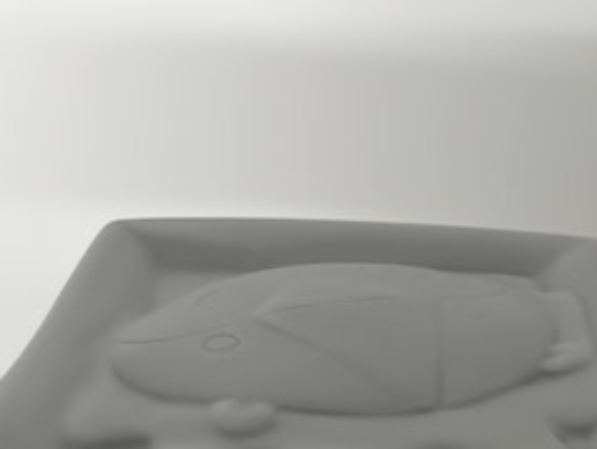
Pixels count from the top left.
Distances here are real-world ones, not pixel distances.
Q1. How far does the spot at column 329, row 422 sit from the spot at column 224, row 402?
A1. ~0.8 centimeters

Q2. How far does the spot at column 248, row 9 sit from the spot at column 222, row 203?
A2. ~4.5 centimeters

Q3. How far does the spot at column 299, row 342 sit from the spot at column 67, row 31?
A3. ~16.9 centimeters

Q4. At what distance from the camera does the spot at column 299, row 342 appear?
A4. ~9.1 centimeters

